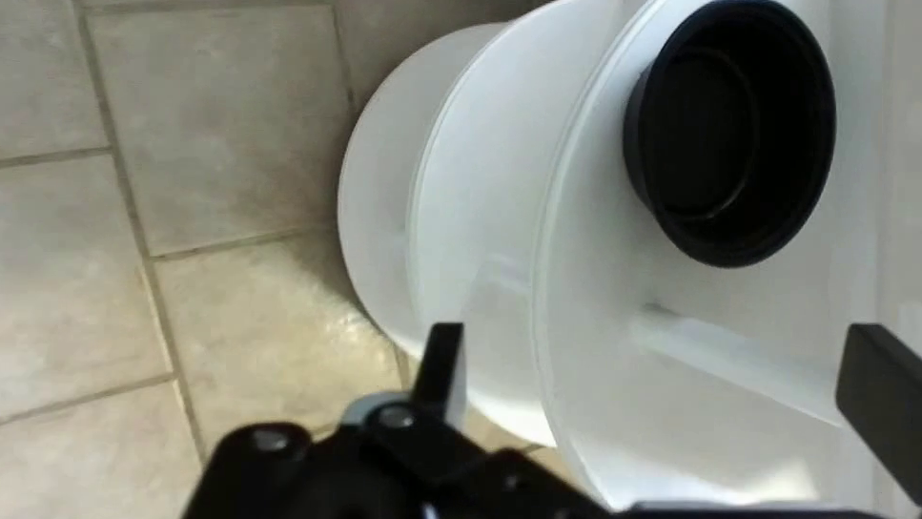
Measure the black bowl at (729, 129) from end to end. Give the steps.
Real size: about 17.2 cm
Opposite edges: (664, 230), (809, 31)
Size in pixels = sqrt((809 - 664)^2 + (230 - 31)^2) = 246 px
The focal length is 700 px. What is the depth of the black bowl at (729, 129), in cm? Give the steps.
Depth = focal length * real size / size in pixels = 700 * 17.2 / 246 = 48.9 cm
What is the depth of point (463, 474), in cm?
9.3
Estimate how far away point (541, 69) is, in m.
0.731
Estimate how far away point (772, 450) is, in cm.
56.4
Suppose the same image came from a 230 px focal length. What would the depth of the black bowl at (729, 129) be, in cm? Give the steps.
Depth = focal length * real size / size in pixels = 230 * 17.2 / 246 = 16.1 cm
